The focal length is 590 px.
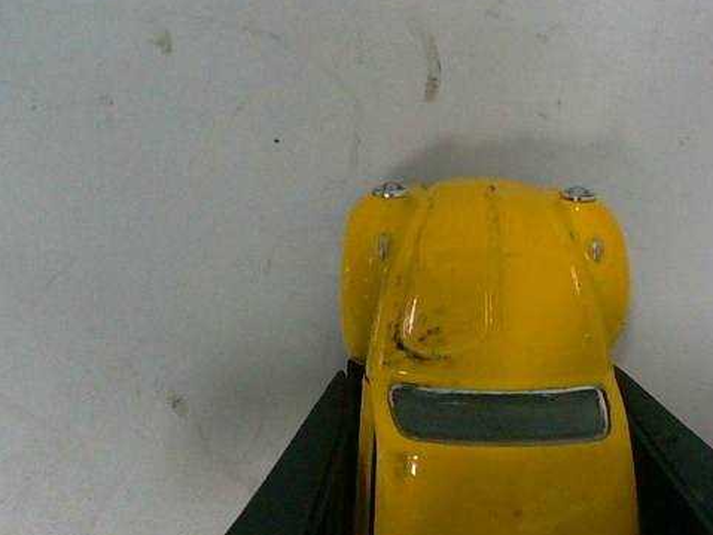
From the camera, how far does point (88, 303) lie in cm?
10.8

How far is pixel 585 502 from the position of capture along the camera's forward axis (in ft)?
0.236

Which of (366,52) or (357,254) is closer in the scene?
(357,254)

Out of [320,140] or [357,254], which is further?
[320,140]

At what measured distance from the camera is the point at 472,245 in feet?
0.277

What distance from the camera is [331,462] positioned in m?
0.078

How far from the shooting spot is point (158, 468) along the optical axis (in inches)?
4.12

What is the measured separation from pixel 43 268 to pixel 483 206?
0.078 meters

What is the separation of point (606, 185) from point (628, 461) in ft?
0.198

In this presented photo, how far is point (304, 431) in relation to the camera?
84 mm

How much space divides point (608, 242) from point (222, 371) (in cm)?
6.9

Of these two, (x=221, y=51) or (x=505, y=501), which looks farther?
(x=221, y=51)

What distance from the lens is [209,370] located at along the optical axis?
10.7cm

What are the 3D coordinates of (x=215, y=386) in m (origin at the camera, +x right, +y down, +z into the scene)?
(-0.025, 0.021, 0.106)

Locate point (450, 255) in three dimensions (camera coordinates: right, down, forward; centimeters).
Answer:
(1.3, -0.2, 8.4)

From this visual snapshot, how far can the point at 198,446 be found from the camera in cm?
10.5

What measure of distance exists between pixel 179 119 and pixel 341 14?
1.50 inches

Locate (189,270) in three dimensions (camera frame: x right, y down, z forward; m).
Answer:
(-0.030, 0.000, 0.109)

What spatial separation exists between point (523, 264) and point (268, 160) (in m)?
0.054

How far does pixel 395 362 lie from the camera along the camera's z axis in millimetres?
81
